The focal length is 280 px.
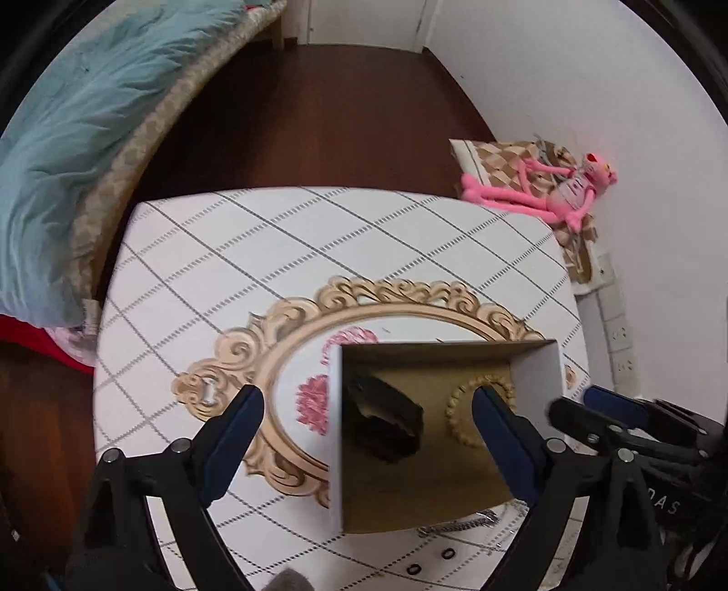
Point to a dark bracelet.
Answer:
[387,421]

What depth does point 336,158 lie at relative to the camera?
0.913m

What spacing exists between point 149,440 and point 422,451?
0.828 ft

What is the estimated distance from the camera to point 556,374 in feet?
0.608

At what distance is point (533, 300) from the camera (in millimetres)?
282

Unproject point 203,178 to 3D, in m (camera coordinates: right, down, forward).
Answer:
(-0.593, -0.477, 0.811)

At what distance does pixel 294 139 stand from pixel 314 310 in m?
0.982

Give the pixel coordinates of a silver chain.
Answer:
(460,523)

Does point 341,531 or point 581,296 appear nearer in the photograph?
point 341,531

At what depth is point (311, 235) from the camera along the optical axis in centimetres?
26.9

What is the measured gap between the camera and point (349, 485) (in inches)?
7.75

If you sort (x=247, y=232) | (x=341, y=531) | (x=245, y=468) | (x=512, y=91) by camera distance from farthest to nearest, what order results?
(x=512, y=91), (x=247, y=232), (x=245, y=468), (x=341, y=531)

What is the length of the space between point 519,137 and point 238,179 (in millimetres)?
1079

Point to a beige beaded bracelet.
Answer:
(452, 410)

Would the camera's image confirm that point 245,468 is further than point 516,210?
No

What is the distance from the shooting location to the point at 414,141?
1.011 meters

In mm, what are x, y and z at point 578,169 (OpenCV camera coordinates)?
(589, -387, 535)

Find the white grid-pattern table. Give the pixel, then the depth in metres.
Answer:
(282, 255), 0.258 metres

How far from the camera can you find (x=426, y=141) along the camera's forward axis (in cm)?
102.6

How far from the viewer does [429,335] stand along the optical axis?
25.2 centimetres

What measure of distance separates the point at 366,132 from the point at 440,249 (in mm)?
970
